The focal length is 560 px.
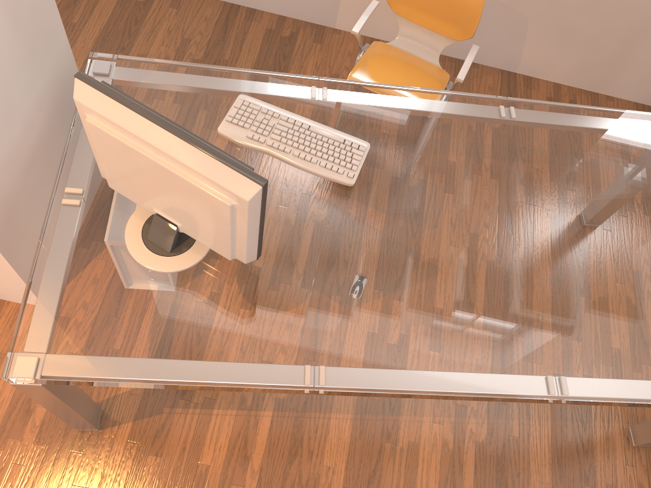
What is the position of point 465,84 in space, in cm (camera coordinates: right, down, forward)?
(77, -88, 311)

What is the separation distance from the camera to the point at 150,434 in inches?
80.8

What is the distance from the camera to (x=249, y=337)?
1.50 meters

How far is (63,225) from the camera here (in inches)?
61.9

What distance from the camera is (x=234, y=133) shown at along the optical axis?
1776 mm

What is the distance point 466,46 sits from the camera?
3.11 metres

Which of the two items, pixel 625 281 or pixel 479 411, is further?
pixel 479 411

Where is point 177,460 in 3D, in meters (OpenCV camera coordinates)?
(-0.53, 0.78, 2.03)

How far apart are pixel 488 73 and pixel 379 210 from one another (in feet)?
5.97

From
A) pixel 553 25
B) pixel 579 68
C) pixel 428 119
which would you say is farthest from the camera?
pixel 579 68

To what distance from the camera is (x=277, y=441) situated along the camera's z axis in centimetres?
210

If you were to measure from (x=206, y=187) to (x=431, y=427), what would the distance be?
1429 millimetres

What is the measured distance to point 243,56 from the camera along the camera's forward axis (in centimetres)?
297

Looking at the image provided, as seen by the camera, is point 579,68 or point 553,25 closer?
point 553,25

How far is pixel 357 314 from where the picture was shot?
1576 millimetres

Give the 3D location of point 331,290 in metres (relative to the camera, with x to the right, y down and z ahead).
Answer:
(0.02, 0.13, 1.60)

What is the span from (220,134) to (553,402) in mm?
1263

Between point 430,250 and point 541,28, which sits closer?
point 430,250

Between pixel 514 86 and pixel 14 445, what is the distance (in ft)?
9.57

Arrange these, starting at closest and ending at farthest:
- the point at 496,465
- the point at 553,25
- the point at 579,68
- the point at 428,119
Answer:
the point at 428,119 < the point at 496,465 < the point at 553,25 < the point at 579,68

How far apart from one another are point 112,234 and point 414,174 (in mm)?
944

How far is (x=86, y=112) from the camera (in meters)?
1.33

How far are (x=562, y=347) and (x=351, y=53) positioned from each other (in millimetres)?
2066
